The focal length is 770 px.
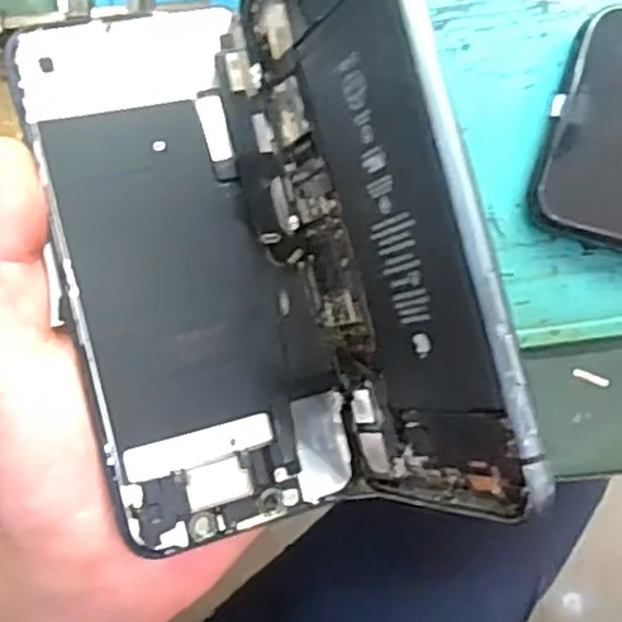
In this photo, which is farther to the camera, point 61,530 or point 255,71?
point 255,71

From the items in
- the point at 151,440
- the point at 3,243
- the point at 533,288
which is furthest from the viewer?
the point at 533,288

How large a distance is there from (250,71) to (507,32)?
0.090 meters

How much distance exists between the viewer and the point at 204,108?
0.221m

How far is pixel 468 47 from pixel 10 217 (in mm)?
158

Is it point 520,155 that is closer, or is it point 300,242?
point 300,242

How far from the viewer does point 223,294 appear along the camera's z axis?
21.8 cm

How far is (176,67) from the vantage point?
219mm

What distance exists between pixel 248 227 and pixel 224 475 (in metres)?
0.070

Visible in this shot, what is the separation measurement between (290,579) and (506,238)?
1.191ft

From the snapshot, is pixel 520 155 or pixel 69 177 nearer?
pixel 69 177

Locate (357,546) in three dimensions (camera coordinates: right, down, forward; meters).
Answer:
(0.028, 0.156, 0.520)

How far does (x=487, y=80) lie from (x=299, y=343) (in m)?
0.108

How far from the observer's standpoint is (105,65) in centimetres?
21.0

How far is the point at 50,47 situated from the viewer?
0.662 feet

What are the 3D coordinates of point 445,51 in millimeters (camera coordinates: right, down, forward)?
(41, -83, 261)

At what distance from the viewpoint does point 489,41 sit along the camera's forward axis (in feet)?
0.865

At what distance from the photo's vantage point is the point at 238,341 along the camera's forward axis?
0.716 feet

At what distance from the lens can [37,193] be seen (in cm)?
19.2

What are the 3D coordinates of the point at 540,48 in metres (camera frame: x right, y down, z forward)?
(0.070, -0.083, 0.265)

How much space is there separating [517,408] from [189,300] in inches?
3.59

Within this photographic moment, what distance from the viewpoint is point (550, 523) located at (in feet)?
1.732

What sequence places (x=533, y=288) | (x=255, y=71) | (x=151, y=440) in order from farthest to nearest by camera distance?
(x=533, y=288) → (x=255, y=71) → (x=151, y=440)
